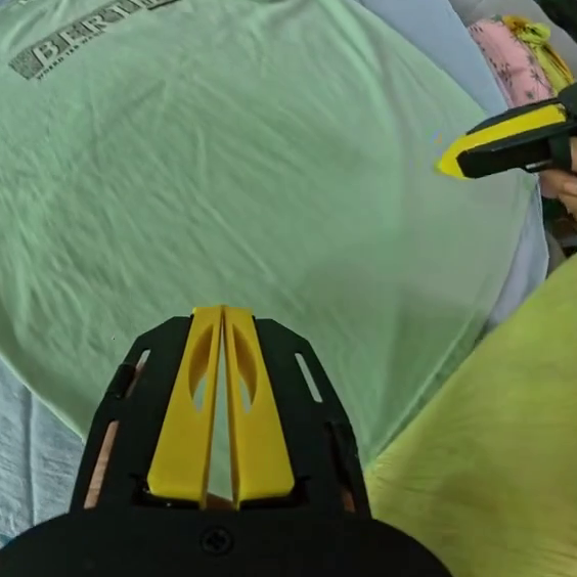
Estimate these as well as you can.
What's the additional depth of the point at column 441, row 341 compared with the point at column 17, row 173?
4.0 inches

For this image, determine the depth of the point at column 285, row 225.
9.8 inches

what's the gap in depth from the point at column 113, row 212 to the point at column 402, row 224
3.1 inches

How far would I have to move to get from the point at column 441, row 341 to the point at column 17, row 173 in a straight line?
18.0 inches

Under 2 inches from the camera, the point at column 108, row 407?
nope

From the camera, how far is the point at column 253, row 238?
9.4 inches

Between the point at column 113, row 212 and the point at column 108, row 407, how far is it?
7.8 inches

